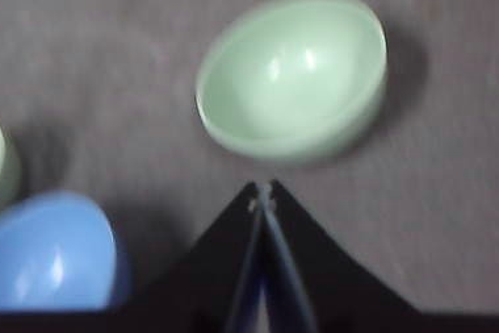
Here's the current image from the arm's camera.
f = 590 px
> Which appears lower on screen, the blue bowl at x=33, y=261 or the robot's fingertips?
the blue bowl at x=33, y=261
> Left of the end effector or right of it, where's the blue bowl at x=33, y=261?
left
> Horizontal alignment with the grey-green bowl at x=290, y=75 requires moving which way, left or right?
right
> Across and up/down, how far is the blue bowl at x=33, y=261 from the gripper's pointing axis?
left by 16.3 cm and down by 20.0 cm
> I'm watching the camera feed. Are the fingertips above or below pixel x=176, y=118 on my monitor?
below
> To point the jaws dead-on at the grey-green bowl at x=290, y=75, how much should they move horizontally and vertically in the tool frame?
right by 2.1 cm and down by 8.2 cm
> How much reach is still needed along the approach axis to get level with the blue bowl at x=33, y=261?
around 23.4 cm
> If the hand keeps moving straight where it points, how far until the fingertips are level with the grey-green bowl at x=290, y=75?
around 29.6 cm
